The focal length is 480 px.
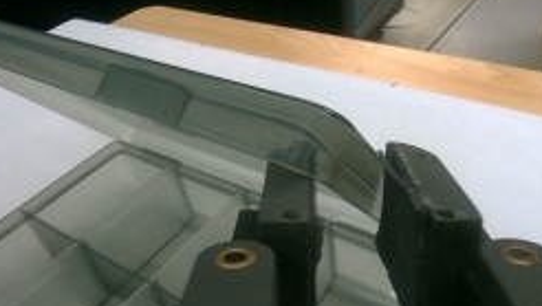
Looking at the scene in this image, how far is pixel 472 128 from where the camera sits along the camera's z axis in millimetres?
315

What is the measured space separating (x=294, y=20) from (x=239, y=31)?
110.6cm

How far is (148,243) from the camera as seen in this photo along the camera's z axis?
26.1 centimetres

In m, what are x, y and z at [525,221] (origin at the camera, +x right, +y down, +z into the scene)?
(0.138, 0.037, 0.244)

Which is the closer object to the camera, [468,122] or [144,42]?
[468,122]

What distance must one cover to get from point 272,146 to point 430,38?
2.058m

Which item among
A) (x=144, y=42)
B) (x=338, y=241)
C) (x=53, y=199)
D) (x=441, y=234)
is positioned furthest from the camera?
(x=144, y=42)

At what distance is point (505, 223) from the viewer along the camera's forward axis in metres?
0.246

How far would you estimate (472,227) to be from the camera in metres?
0.076

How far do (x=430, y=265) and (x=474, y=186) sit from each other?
21.5 centimetres

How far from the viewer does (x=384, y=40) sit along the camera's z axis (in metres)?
2.031

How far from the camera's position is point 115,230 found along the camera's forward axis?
0.787 ft

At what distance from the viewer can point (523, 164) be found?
0.919ft

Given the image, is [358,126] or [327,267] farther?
[358,126]

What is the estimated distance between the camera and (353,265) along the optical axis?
0.224m

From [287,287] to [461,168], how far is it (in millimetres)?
235

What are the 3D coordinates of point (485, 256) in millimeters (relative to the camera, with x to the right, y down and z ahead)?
(34, 16, 72)

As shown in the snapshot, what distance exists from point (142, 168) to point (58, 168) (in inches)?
3.88

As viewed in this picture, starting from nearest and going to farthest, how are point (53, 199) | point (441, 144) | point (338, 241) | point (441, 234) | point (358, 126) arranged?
point (441, 234) < point (338, 241) < point (53, 199) < point (441, 144) < point (358, 126)

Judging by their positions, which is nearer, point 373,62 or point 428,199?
point 428,199

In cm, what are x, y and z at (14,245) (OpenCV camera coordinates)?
(-12.8, 4.7, 24.8)

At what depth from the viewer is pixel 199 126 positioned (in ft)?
0.345
